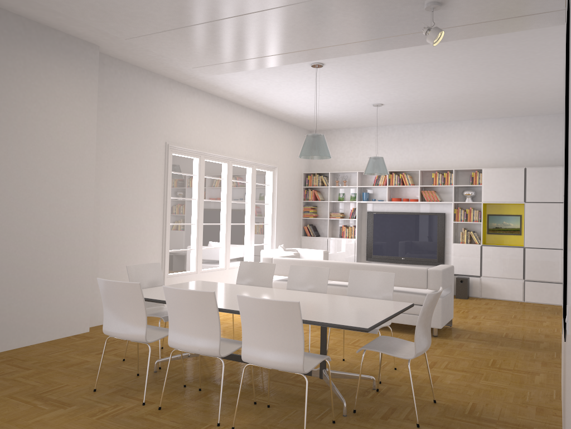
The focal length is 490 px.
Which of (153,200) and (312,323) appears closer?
(312,323)

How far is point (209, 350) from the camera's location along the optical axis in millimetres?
3495

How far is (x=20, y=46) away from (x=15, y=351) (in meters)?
3.18

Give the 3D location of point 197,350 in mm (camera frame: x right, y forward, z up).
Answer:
(-631, 3531, -1044)

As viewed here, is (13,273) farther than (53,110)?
No

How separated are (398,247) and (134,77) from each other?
250 inches

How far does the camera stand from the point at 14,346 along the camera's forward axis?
17.0ft

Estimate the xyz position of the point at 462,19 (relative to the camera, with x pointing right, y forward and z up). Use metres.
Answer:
(1.65, 4.60, 1.71)

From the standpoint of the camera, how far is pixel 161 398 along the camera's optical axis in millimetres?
3686

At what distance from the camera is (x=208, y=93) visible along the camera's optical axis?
8.31 meters

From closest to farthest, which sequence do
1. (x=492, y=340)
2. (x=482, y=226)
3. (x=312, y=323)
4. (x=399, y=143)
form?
(x=312, y=323) < (x=492, y=340) < (x=482, y=226) < (x=399, y=143)

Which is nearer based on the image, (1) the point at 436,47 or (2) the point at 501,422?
(2) the point at 501,422

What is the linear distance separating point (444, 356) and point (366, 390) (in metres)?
1.53

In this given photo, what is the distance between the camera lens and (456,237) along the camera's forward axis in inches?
393

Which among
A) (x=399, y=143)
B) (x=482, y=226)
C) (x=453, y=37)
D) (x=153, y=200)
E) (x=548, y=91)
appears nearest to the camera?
(x=453, y=37)

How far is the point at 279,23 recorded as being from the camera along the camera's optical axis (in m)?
4.80

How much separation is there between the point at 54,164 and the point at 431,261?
24.2 ft

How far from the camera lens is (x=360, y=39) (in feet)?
16.9

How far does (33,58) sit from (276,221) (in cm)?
595

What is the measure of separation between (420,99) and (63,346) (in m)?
6.48

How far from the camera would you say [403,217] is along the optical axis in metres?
10.4

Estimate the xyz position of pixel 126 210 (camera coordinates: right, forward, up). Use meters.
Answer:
(-2.17, 6.74, -0.08)

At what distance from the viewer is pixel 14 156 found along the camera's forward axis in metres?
5.17
